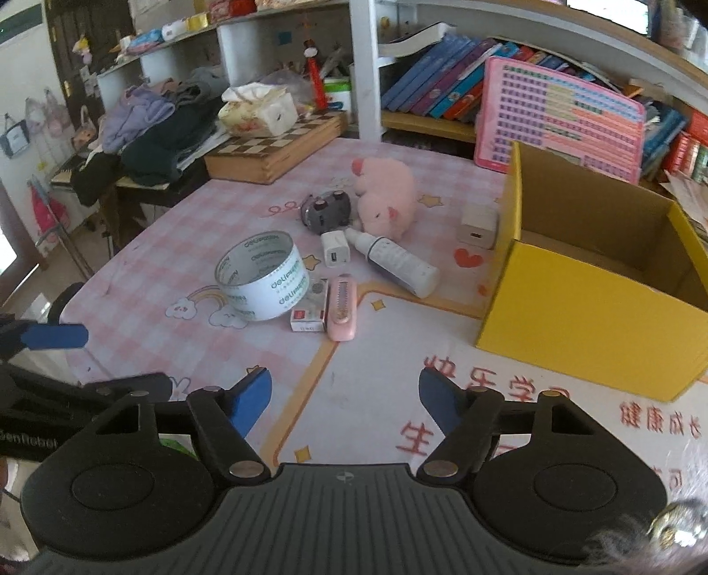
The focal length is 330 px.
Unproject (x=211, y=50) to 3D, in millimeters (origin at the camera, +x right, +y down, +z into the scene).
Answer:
(-473, -888, 890)

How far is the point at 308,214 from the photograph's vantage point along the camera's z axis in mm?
383

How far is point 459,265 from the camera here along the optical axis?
350 millimetres

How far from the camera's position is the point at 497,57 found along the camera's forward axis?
42.9cm

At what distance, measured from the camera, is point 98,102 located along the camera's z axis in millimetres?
1362

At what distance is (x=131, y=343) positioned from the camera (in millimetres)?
304

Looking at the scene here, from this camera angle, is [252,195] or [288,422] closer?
[288,422]

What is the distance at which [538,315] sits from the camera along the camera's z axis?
0.217m

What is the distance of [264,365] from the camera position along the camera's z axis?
28.0cm

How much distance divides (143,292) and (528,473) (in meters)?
0.418

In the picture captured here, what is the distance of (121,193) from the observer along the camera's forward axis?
0.610 m

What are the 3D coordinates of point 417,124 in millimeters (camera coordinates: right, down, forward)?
(150, -336, 581)

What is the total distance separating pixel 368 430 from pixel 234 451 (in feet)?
0.628

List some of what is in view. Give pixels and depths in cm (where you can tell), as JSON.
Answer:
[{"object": "yellow box", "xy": [593, 305], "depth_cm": 18.6}, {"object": "tape roll", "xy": [262, 275]}]

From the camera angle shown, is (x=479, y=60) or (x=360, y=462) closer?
(x=360, y=462)

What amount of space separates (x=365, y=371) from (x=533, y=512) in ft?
0.764

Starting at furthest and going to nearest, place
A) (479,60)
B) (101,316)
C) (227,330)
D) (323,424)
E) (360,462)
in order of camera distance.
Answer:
(479,60)
(101,316)
(227,330)
(323,424)
(360,462)

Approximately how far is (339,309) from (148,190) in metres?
0.520
